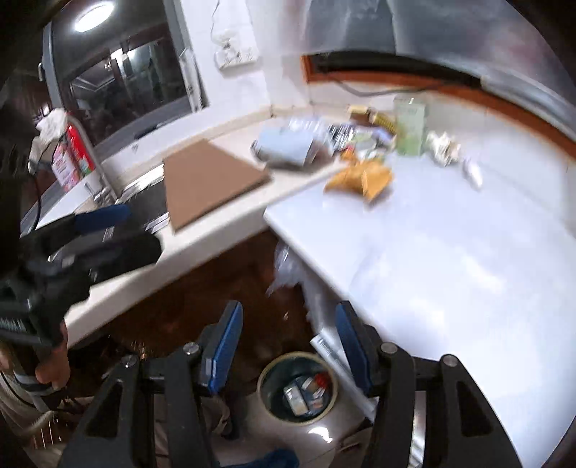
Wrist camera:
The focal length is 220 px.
[request] Distance of the spot at pixel <366, 279> from camera < 45 cm?
[reply] Yes
[request] How far away does the pale green cup at <408, 126> sit from the point where this was shot? In cm, please. Reply in plain English.
[reply] The image puts the pale green cup at <408, 126> at a depth of 29.2 cm.
[request] Compared with the crumpled orange snack bag at <361, 177>, is the spot at pixel <161, 334> farther from the camera?
[reply] Yes
[request] How far into the scene is the brown cardboard sheet at <208, 179>, counting from the camera? In cm, please. Reply in plain English.
[reply] In camera coordinates, the brown cardboard sheet at <208, 179> has a depth of 37.2 cm.
[request] Taking depth into account, what's the distance between the crumpled orange snack bag at <361, 177> and the silver-white packet at <288, 147>? In cm, please. Reply in plain English.
[reply] Going straight from the crumpled orange snack bag at <361, 177> to the silver-white packet at <288, 147> covers 12.0 cm.
[request] distance from camera to the spot at pixel <405, 171>? In cm, please. Reply in plain English.
[reply] Along the camera's viewing axis, the spot at pixel <405, 171> is 29.7 cm out.
[request] I need the depth offset of the spot at pixel <142, 139> relative to the silver-white packet at <288, 147>, please. In cm, please. Reply in plain English.
[reply] How much farther the spot at pixel <142, 139> is than the silver-white packet at <288, 147> from the camera: 26.6 cm.
[request] Can you tell me which is farther away, the spot at pixel <458, 194> or the spot at pixel <228, 320>? Reply in plain English.
[reply] Comparing the spot at pixel <458, 194> with the spot at pixel <228, 320>, the object at greater depth is the spot at pixel <458, 194>.
